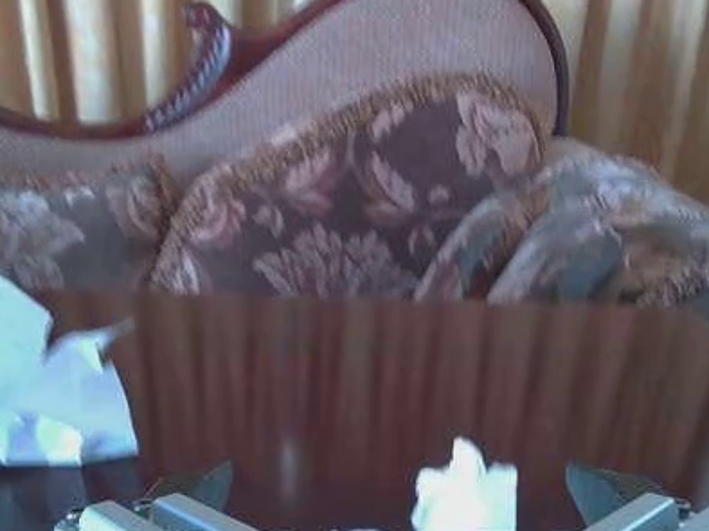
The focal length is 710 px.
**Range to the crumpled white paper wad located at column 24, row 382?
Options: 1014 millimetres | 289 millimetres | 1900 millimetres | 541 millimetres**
289 millimetres

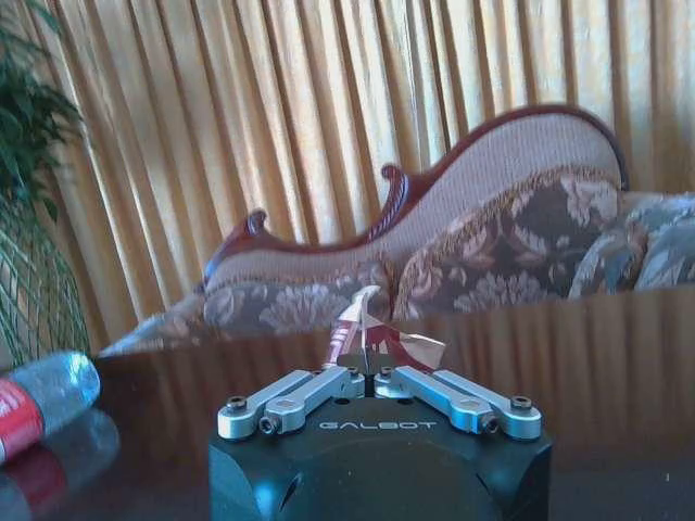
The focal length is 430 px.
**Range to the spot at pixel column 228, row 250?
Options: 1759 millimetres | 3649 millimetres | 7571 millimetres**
1759 millimetres

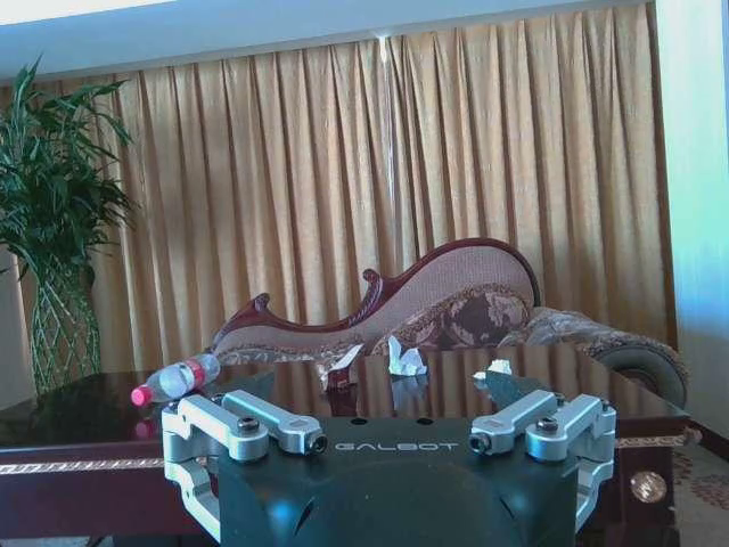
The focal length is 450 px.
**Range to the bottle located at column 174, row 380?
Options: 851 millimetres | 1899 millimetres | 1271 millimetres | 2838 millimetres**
851 millimetres

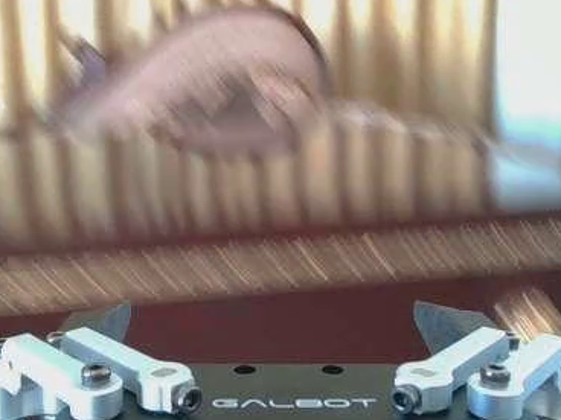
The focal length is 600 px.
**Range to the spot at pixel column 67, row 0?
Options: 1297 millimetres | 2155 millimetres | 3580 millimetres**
2155 millimetres

